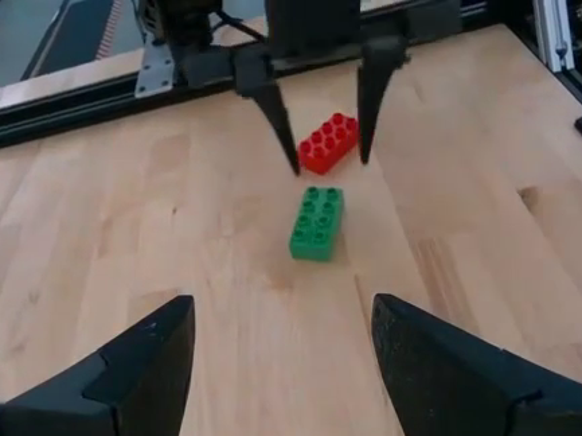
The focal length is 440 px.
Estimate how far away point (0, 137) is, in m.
0.58
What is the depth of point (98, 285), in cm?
39.5
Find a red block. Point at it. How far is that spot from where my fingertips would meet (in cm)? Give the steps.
Where the fingertips would meet: pixel (286, 322), depth ~ 11.0 cm
Red block: pixel (328, 141), depth ~ 41.3 cm
Forward = object depth - fingertip depth = 41.3 - 11.0 = 30.3 cm
Right of the fingertips ~ 6.9 cm
Down from the fingertips ~ -11.8 cm
Total distance = sqrt(forward**2 + right**2 + down**2) = sqrt(30.3**2 + 6.9**2 + (-11.8)**2) = 33.2 cm
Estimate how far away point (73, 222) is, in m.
0.46
